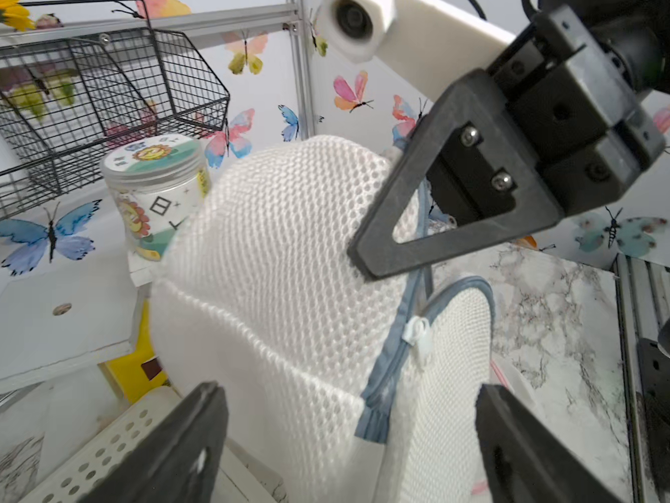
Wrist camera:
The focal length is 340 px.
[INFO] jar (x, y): 154,198
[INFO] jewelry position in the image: not in frame
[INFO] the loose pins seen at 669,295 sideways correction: not visible
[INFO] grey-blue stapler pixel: no grey-blue stapler in view
